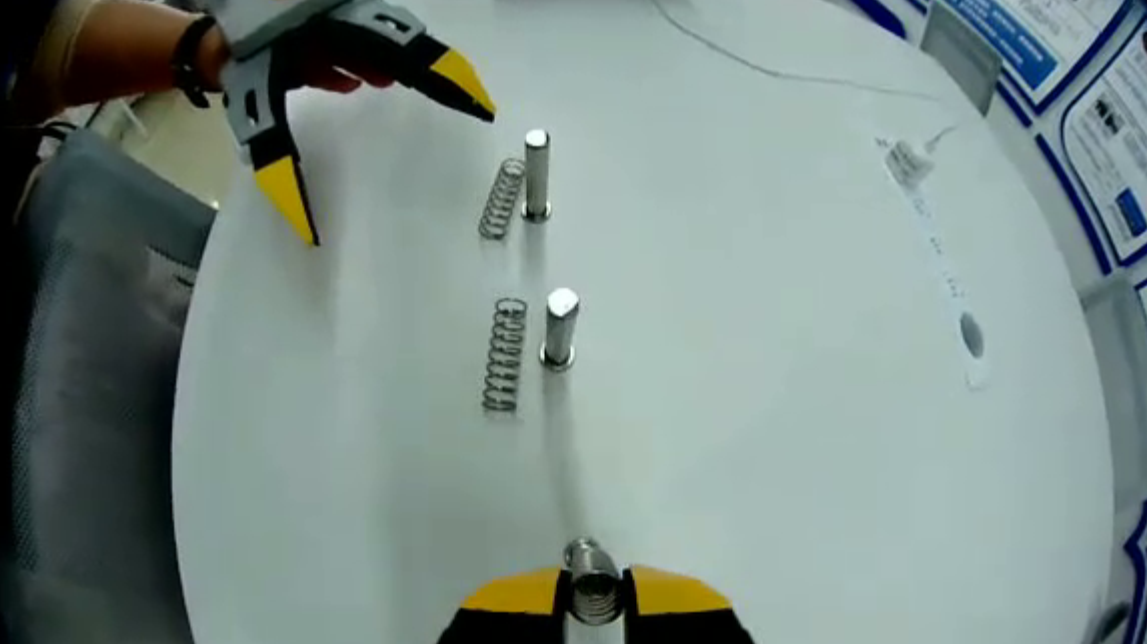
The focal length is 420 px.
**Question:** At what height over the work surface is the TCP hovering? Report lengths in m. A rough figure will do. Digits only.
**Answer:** 0.05

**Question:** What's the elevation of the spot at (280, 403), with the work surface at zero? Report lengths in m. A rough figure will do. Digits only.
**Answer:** 0.00

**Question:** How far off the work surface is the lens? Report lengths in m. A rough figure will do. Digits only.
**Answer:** 0.19

